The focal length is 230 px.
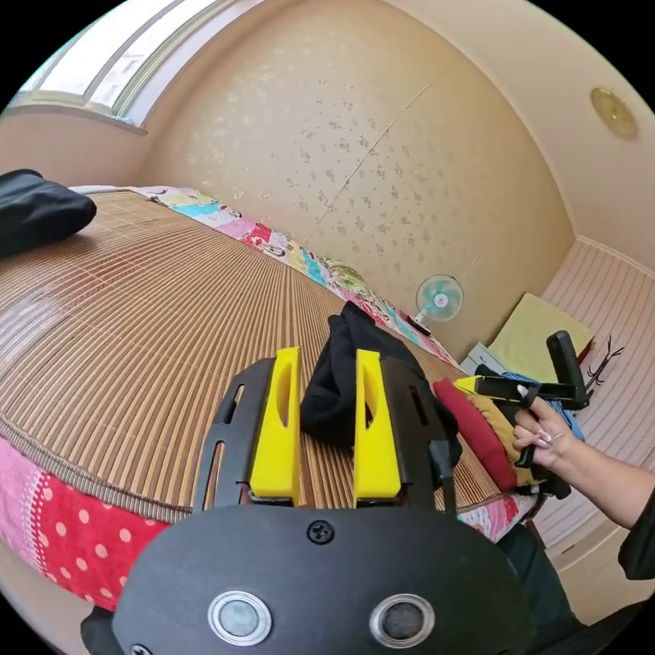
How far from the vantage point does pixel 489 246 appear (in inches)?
68.51

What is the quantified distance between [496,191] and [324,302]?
2.07m

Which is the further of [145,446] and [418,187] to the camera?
[418,187]

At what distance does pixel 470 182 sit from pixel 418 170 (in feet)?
1.65

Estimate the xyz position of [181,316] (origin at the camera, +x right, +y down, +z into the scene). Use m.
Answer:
(-0.195, -0.019, 0.269)

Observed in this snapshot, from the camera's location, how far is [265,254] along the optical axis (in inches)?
32.91

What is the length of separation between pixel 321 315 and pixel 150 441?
53.2 centimetres

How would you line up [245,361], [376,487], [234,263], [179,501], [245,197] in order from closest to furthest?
[376,487], [179,501], [245,361], [234,263], [245,197]

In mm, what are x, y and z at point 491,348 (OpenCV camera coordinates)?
(1827, 182, 2131)

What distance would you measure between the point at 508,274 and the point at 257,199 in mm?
2404

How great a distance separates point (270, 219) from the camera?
58.64 inches

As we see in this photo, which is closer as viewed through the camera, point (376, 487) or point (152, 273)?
point (376, 487)

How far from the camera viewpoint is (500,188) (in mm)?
1493

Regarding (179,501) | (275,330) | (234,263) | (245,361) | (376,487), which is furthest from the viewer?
(234,263)

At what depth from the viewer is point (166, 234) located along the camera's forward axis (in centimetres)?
47.0

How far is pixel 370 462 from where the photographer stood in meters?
0.07

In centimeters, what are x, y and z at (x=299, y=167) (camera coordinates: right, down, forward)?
(-19.3, -110.3, 135.7)

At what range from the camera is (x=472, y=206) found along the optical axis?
1568mm

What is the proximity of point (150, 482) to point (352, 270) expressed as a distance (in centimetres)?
151.8

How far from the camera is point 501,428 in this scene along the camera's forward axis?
0.45 m

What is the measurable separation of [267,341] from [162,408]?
0.20 m

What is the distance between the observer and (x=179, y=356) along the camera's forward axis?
0.698 feet
